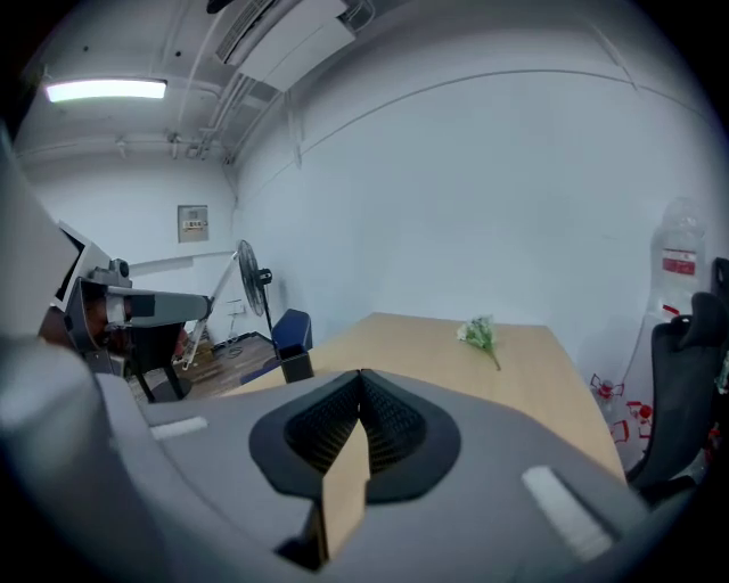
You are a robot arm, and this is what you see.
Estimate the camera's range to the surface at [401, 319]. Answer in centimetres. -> 99.4cm from the camera.
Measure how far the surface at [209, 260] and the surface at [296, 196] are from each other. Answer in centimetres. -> Around 186.7cm.
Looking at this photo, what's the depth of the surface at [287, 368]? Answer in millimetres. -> Depth: 466mm.
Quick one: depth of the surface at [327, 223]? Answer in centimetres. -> The depth is 128.2cm.
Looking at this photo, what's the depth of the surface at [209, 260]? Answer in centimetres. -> The camera is 210.3cm from the surface at [209, 260].
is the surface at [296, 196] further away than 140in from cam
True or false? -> false
